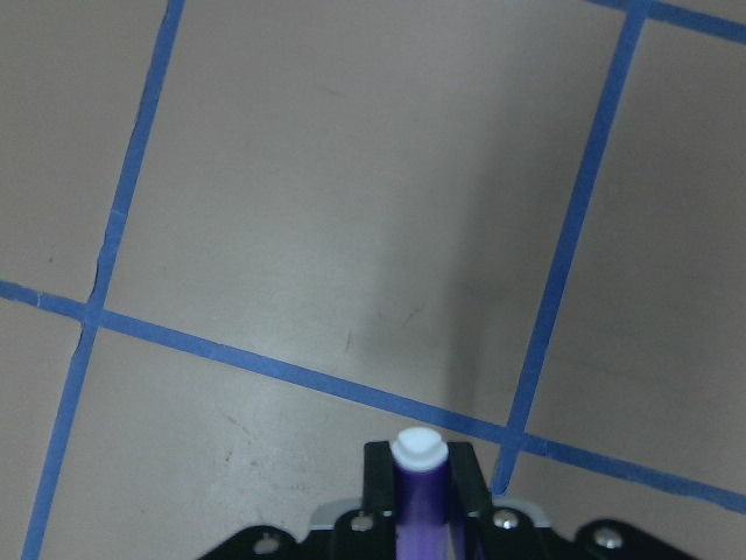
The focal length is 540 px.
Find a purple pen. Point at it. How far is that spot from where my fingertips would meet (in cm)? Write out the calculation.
Where the fingertips would meet: at (418, 476), depth ≈ 16.0 cm
Purple pen: at (417, 449), depth ≈ 14.7 cm
Forward = object depth − fingertip depth = 14.7 − 16.0 = -1.3 cm
Right of the fingertips ≈ -0.1 cm
Down from the fingertips ≈ -1.2 cm
Distance = √(forward² + right² + down²) = √((-1.3)² + (-0.1)² + (-1.2)²) = 1.8 cm
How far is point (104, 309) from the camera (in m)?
0.302
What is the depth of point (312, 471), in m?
0.299
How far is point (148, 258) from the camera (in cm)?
30.0
